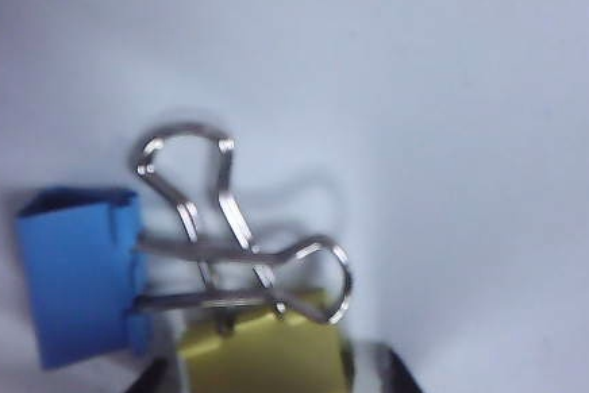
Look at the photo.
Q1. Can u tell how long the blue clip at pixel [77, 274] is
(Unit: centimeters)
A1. 2.6 cm

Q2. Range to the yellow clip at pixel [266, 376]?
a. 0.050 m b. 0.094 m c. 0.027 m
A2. b. 0.094 m

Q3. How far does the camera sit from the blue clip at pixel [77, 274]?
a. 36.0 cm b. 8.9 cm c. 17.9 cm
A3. b. 8.9 cm

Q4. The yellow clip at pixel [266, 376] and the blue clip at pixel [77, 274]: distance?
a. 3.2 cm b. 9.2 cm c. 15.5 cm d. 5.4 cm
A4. a. 3.2 cm

